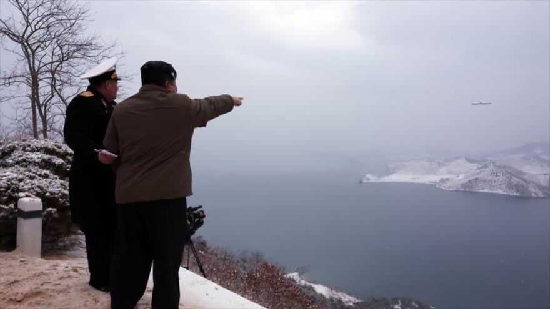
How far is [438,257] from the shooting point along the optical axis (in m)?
66.6

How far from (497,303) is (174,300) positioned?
62.0 meters

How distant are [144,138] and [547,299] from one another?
6798cm

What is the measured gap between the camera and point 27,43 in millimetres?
11961

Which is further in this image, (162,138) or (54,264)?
(54,264)

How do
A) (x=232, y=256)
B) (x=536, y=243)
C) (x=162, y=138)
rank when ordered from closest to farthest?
(x=162, y=138), (x=232, y=256), (x=536, y=243)

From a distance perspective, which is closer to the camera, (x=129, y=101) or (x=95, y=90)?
(x=129, y=101)

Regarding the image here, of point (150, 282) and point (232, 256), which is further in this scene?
point (232, 256)

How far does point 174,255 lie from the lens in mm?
2260

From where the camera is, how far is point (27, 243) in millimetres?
3936

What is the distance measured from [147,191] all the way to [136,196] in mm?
75

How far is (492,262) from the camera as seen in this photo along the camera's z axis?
65.4m

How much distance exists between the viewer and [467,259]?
217 ft

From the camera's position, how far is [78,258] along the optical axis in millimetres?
4426

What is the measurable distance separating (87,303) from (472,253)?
77.9m

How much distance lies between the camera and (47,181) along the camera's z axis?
14.5 feet

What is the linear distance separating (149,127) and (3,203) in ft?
9.64

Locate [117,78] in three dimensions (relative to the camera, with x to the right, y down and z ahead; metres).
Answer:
(-1.18, -0.56, 2.82)

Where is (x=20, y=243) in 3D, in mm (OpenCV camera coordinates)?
(-2652, 926, 3943)

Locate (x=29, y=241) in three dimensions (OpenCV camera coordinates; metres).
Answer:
(-2.57, 0.91, 3.94)

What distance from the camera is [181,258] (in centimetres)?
240

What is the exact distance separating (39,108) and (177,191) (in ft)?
41.1

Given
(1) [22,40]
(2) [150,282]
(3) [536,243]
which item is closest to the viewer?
(2) [150,282]
